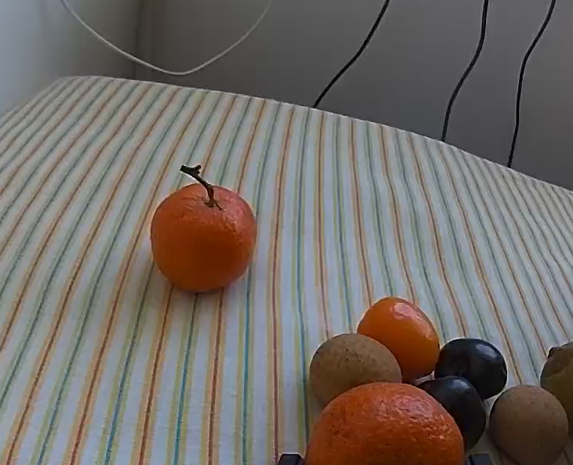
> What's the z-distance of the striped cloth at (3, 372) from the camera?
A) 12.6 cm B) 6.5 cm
A
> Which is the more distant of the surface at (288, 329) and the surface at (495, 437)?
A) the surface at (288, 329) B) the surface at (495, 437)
A
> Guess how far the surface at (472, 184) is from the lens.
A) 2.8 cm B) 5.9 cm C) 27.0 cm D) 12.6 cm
C
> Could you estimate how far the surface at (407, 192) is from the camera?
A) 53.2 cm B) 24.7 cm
B
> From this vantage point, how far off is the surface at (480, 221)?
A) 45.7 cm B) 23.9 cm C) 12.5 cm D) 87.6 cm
B
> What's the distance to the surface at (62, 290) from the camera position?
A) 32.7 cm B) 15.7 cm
B
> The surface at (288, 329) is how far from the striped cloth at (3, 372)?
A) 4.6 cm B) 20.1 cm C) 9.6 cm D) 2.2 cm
C
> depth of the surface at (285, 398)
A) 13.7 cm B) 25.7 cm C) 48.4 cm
A
